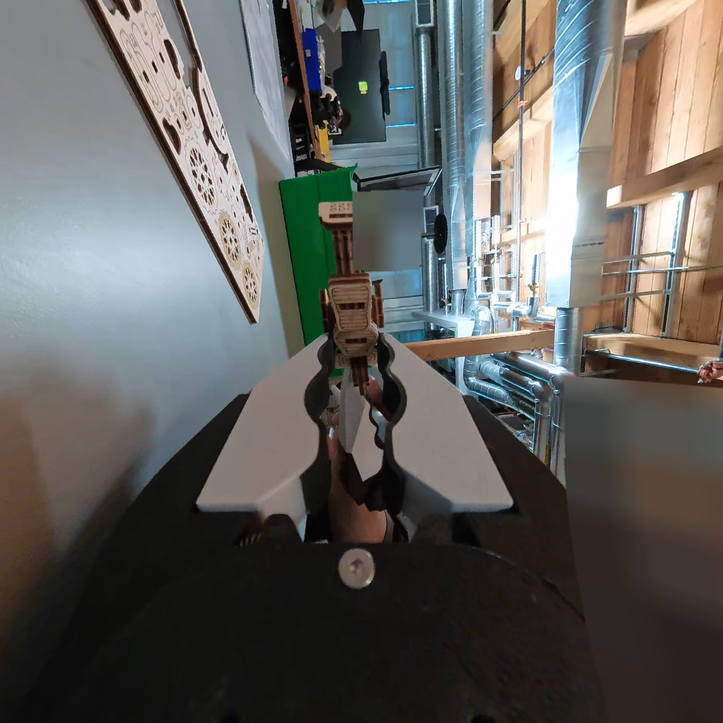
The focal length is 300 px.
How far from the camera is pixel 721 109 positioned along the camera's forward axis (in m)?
2.036

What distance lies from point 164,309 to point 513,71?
596.9 centimetres

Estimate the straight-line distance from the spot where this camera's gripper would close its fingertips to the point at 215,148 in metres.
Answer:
0.143

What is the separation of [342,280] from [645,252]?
365.8 cm

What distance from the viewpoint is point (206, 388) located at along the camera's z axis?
0.453 feet

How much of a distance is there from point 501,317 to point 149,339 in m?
4.702

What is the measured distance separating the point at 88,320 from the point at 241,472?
2.24 inches

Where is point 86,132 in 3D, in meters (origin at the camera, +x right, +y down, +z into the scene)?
(-0.076, -0.064, 0.084)

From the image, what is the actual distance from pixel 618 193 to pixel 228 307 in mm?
3358

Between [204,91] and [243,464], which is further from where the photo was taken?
[204,91]

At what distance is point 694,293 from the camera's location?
2.306 meters

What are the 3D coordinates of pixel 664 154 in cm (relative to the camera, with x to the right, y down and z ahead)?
(240.6, -164.3, 240.9)

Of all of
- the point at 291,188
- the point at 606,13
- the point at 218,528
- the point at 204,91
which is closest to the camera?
the point at 218,528

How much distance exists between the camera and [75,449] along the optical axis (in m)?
0.071

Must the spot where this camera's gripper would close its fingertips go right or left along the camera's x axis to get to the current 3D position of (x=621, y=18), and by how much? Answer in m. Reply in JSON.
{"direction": "right", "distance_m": 1.696}

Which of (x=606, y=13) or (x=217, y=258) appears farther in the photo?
(x=606, y=13)

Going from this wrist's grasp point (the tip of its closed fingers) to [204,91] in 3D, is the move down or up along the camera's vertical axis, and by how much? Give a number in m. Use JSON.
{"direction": "up", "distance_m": 0.135}

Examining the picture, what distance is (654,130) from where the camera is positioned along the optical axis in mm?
2462

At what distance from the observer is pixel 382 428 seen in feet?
0.742

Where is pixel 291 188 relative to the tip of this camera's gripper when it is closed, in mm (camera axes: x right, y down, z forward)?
(-91, -210, 241)

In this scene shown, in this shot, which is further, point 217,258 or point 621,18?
point 621,18

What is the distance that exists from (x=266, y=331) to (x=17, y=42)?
0.632 ft

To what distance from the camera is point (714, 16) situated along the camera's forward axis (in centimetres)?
201.6

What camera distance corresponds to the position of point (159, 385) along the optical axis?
105 mm

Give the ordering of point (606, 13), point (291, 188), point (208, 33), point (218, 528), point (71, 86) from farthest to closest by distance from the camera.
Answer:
1. point (606, 13)
2. point (291, 188)
3. point (208, 33)
4. point (71, 86)
5. point (218, 528)

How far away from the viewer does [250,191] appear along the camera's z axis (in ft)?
0.830

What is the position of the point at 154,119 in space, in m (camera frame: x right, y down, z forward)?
(-0.081, -0.095, 0.119)
